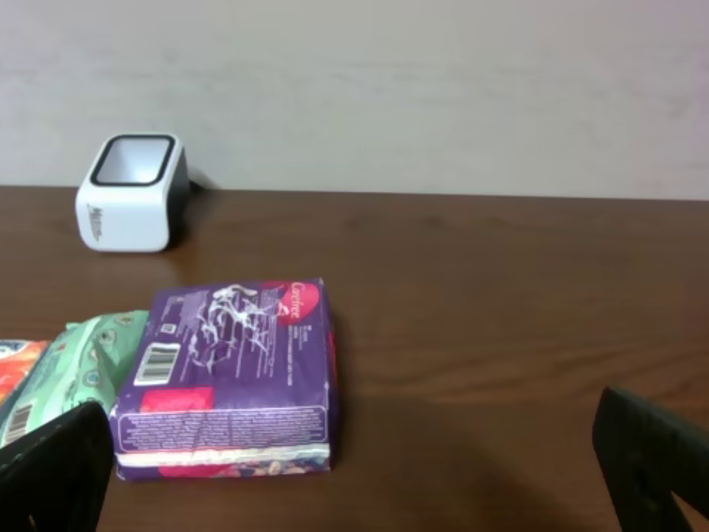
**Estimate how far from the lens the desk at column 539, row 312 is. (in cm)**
About 40 cm.

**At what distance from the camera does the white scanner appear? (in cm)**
About 44 cm.

